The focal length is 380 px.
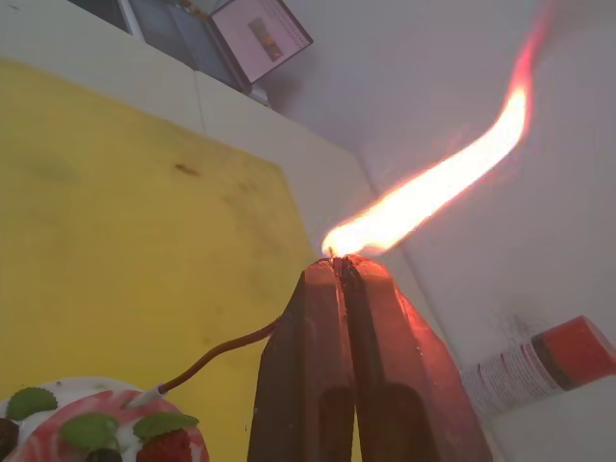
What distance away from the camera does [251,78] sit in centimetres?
98.6

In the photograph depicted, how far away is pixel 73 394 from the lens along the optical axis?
0.613ft

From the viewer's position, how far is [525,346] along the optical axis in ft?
1.393

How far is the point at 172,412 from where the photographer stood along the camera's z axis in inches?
6.14

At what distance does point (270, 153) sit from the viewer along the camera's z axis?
56.7cm

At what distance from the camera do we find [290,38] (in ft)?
3.278

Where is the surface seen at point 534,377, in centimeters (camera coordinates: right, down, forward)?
(24.6, 16.2, 40.5)

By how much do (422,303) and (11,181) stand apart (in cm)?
54.2

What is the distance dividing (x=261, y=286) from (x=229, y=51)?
2.946 ft

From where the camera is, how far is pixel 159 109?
1.457ft

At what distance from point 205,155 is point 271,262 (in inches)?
5.87

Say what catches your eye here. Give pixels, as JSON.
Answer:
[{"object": "long flame", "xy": [432, 189]}]

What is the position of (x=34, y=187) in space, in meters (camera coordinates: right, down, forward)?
(-0.195, -0.030, 0.264)

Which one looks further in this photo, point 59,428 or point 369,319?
point 59,428

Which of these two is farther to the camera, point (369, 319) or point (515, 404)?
point (515, 404)

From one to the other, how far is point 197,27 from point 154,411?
1.139m

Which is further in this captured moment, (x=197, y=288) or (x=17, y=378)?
(x=197, y=288)

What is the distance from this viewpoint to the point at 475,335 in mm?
555
